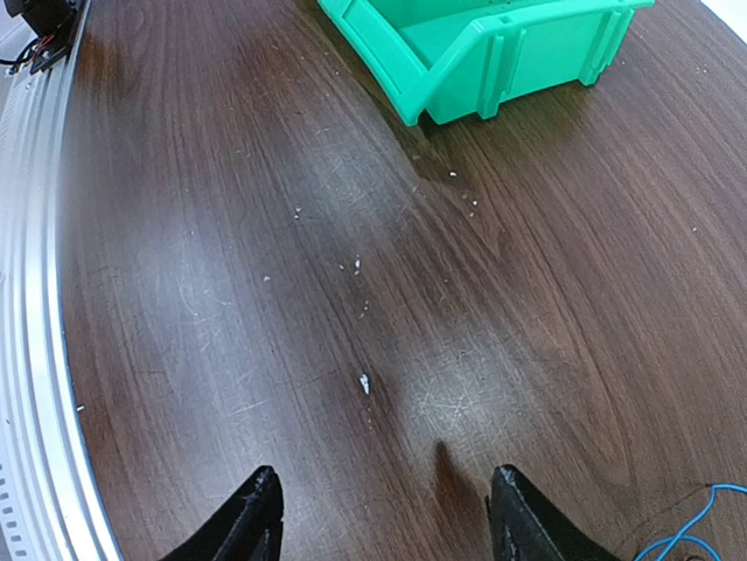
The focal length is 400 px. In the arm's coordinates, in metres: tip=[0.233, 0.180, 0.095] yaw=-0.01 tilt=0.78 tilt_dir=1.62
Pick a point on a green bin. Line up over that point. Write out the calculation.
Green bin: at (449, 59)
Going straight down, the gripper lands at: (396, 460)
Gap right in the picture ~ 0.034 m
Gap up in the picture ~ 0.177 m
Picture right, in the arm's axes = (cos(yaw), sin(yaw)) = (cos(-0.01), sin(-0.01)) = (1.000, -0.010)
Picture up, in the arm's axes = (-sin(yaw), cos(yaw)) = (0.010, 1.000)
Move = gap right * picture right + gap up * picture up = 0.034 * (1.000, -0.010) + 0.177 * (0.010, 1.000) = (0.036, 0.177) m
Target = tip + move = (0.233, 0.180) + (0.036, 0.177) = (0.269, 0.357) m
Length of the move = sqrt(0.036**2 + 0.177**2) = 0.181 m
Lined up before the move (within 0.02 m)? 0.181 >= 0.02, so no
